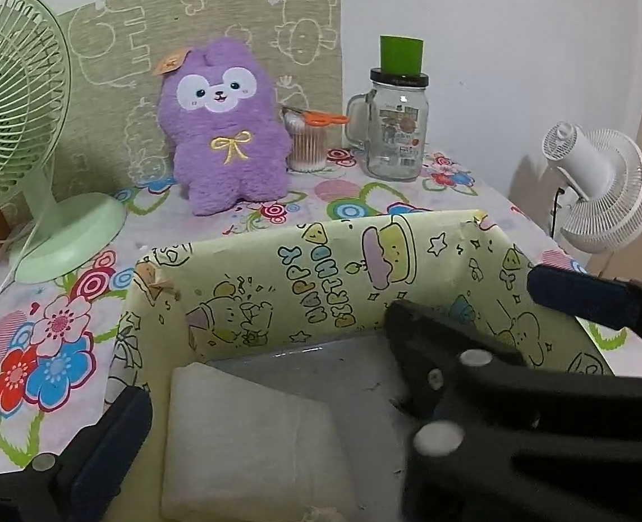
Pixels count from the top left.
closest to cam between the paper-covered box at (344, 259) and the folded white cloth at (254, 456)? folded white cloth
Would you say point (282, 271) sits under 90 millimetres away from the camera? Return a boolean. False
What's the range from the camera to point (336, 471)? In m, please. 0.132
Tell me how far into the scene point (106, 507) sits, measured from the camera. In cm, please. 5.8
